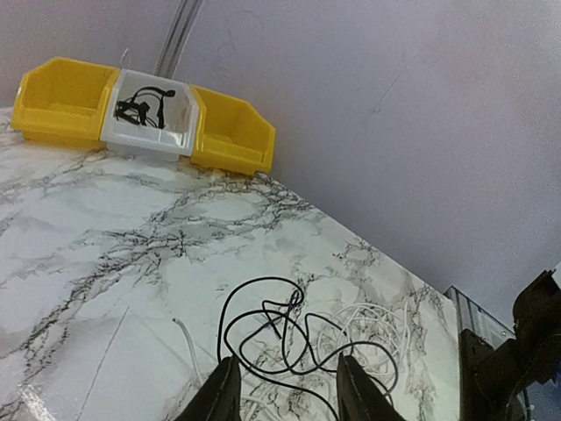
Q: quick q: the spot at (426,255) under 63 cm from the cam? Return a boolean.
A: true
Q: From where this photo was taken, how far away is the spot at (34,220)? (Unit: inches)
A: 7.5 in
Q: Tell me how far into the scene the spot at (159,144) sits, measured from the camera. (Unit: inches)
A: 13.2 in
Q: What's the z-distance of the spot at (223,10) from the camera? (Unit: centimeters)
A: 49.3 cm
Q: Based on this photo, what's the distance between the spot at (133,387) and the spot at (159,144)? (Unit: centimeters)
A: 28.1 cm
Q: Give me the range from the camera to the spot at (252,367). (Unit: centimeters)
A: 18.9 cm
